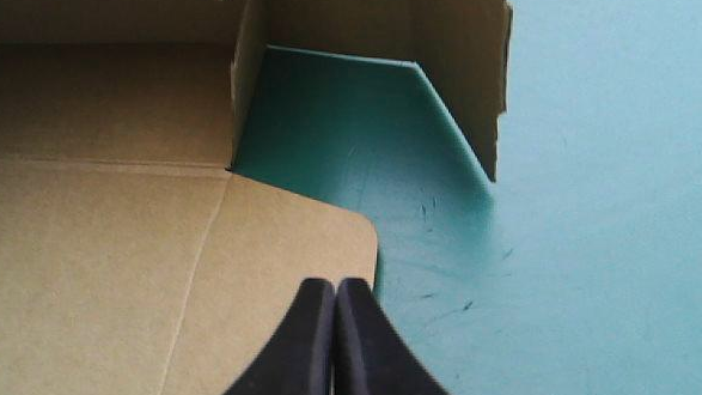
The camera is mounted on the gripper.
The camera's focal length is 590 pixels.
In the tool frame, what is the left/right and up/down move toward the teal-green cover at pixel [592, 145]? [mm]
Right by 139 millimetres, down by 29 millimetres.

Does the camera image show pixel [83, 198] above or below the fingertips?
Above.

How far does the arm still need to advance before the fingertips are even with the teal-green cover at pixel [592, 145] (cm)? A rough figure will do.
20 centimetres.

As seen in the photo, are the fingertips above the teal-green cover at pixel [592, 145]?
No.

